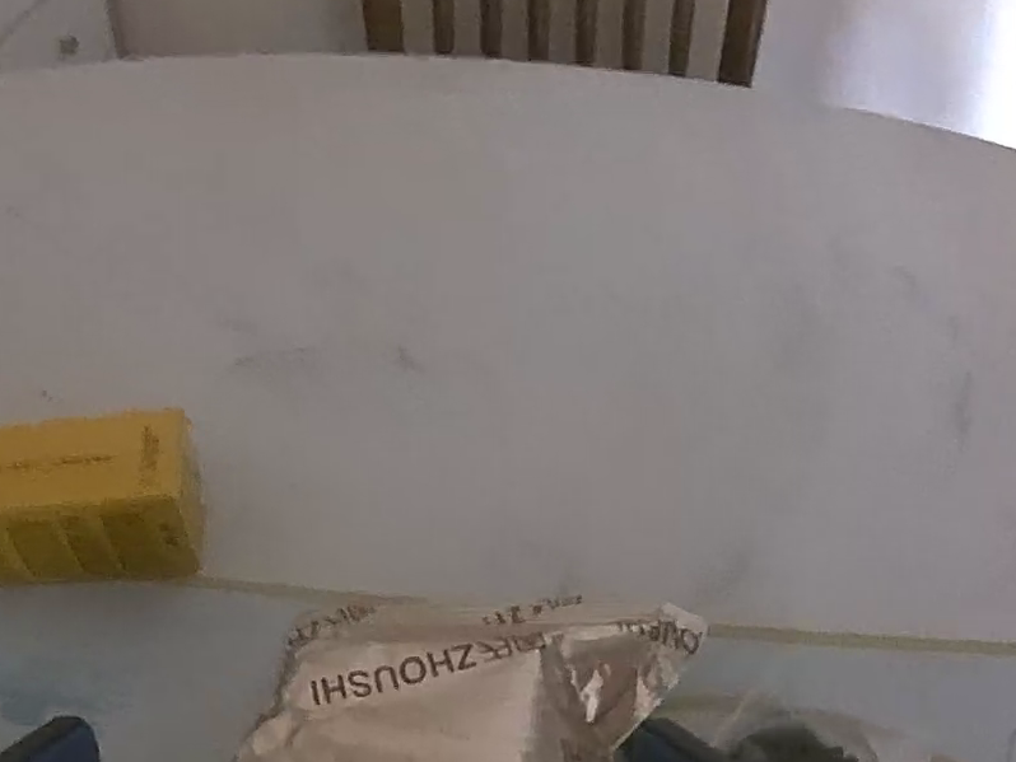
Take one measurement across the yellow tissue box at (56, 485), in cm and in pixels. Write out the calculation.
Physical size ≈ 4.3 cm
Opposite edges: (54, 419), (61, 581)
Size in the image = √((61 − 54)² + (581 − 419)²) = 162 px
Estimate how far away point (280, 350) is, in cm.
29.9
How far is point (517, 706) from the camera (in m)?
0.167
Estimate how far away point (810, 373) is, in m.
0.280
